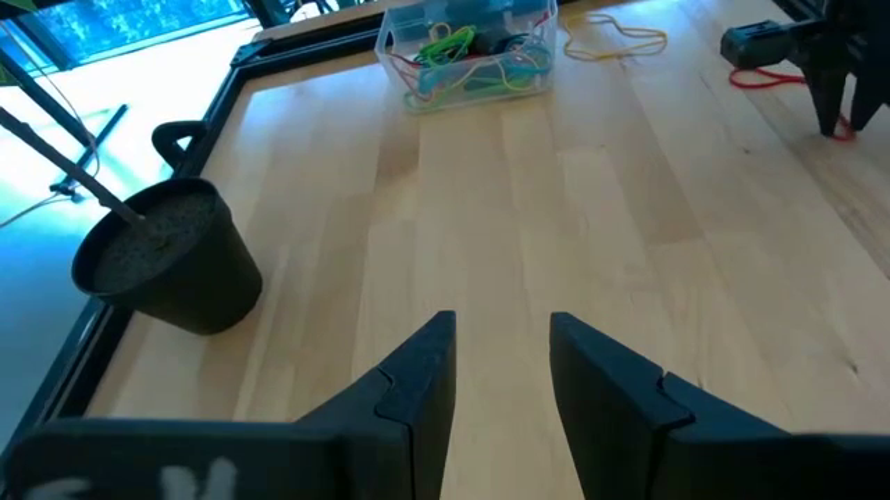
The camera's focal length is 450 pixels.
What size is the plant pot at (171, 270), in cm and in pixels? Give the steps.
Physical size ≈ 12.9 cm
Opposite edges: (129, 198), (193, 332)
Size in pixels = sqrt((193 - 129)^2 + (332 - 198)^2) = 148 px
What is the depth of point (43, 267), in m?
2.050
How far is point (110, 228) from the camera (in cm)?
37.9
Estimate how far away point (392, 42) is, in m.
0.571
